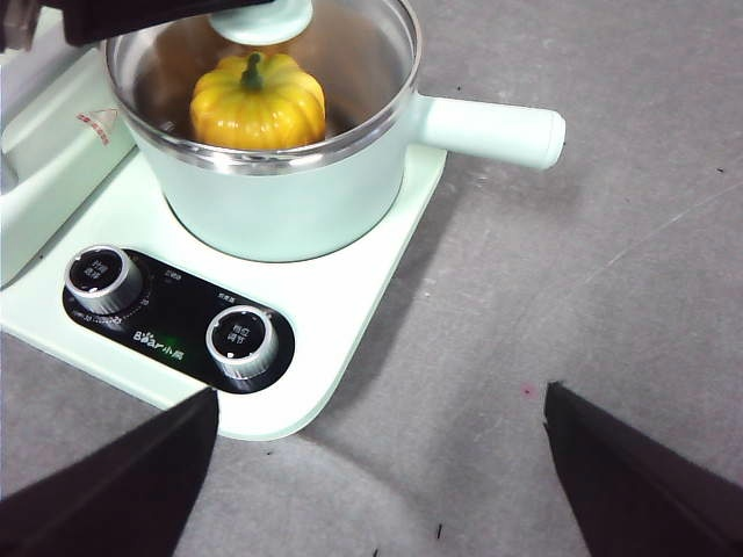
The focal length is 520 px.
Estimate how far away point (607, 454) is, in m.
0.092
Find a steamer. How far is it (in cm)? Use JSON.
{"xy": [291, 197], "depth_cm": 25.7}
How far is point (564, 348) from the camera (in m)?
0.353
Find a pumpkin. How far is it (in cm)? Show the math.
Location: (257, 102)
Edges: (192, 100), (324, 100)
Apparent size = 324 - 192 = 132 px
Physical size ≈ 7.7 cm
Distance = focal length * physical size / apparent size = 520 * 7.7 / 132 = 30.3 cm
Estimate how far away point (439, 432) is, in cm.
32.2
